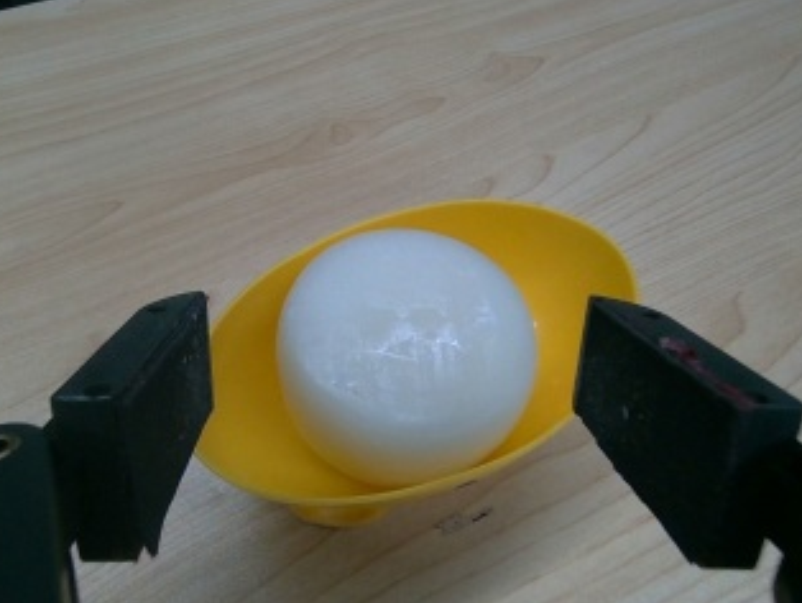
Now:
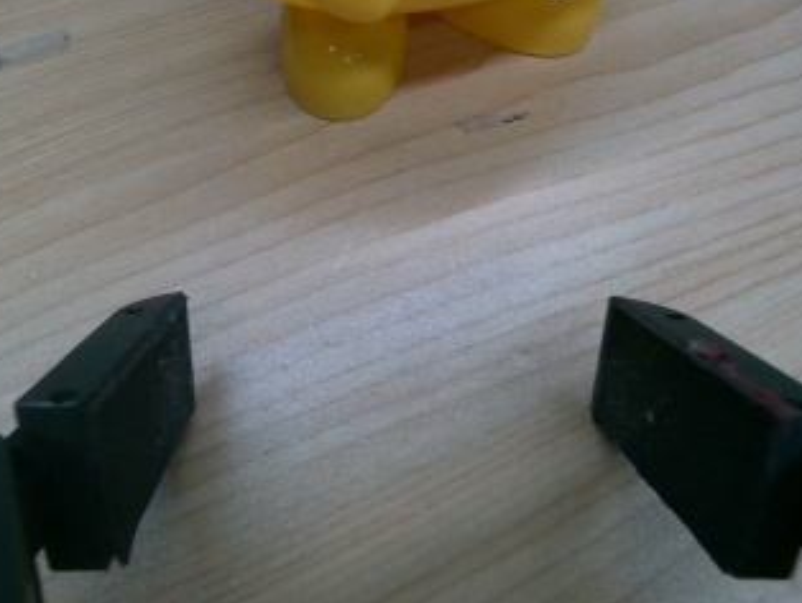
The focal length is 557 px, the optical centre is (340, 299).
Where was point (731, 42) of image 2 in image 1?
hidden
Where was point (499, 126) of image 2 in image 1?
[470, 525]
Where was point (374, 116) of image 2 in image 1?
[368, 521]
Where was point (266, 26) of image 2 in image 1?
hidden
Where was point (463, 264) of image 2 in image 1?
out of view
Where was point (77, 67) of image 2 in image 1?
hidden
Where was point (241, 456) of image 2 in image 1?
out of view
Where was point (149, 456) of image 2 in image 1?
on the gripper
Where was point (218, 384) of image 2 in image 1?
out of view
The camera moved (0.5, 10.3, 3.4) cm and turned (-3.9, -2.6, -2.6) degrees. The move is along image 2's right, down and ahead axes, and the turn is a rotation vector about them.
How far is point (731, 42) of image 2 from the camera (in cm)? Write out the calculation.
Match in image 1: hidden, so can't triangulate
Estimated depth ≈ 15.3 cm
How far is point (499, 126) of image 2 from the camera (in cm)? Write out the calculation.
Match in image 1: (470, 525)
Lens distortion: small
Without the rotation = (470, 525) rotated by (3.9, 2.6, 2.6) degrees = (484, 490)
Shift in y = 490 - 126 = 364 px
Pixels from centre = 490 - 299 = 191 px
Depth = (focal length * move down - pixels from centre * move ahead) / shift = (557 * 10.3 - 191 * 3.4) / 364 = (5737.1 - 649.4) / 364 = 5087.7 / 364 = 14.0 cm
